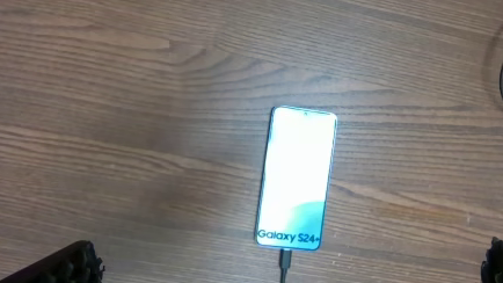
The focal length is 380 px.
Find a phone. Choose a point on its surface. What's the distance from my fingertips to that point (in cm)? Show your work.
Where the fingertips would meet: at (277, 264), depth ~ 9.5 cm
Phone: at (297, 172), depth ~ 42.6 cm
Ahead = object depth - fingertip depth = 42.6 - 9.5 = 33.1 cm
Right of the fingertips ~ 1.9 cm
Down from the fingertips ~ 1.3 cm
Distance = sqrt(ahead**2 + right**2 + down**2) = sqrt(33.1**2 + 1.9**2 + 1.3**2) = 33.2 cm
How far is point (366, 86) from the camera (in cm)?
45.0
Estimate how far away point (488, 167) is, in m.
0.473
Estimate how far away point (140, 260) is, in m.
0.405
